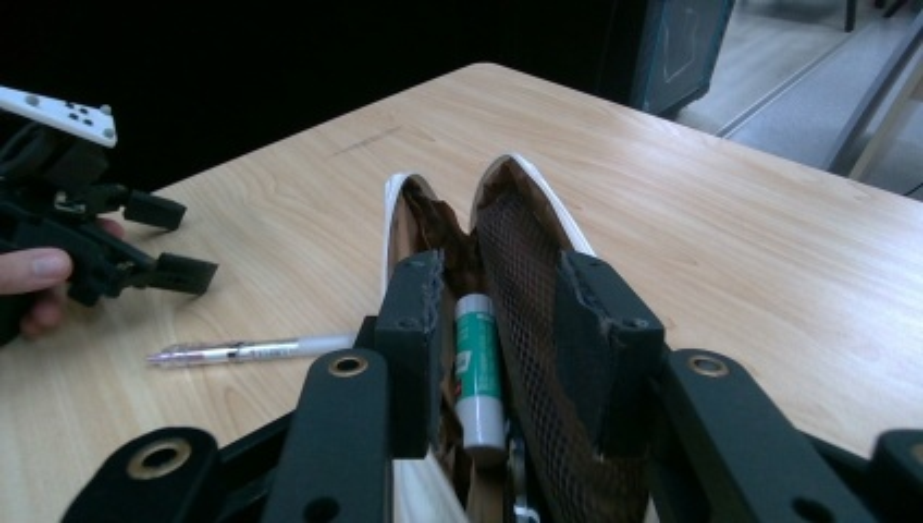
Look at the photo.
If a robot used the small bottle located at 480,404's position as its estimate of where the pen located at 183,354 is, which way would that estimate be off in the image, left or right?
Right
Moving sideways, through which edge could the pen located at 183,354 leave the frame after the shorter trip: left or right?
Left
